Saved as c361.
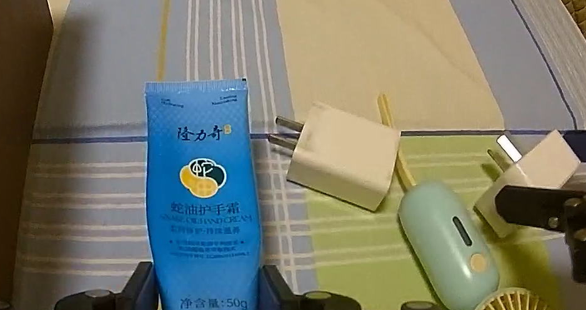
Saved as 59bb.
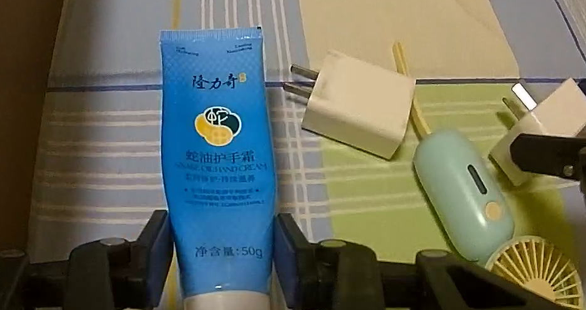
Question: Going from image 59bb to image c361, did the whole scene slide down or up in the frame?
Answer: down

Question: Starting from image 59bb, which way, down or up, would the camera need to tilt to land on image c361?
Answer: up

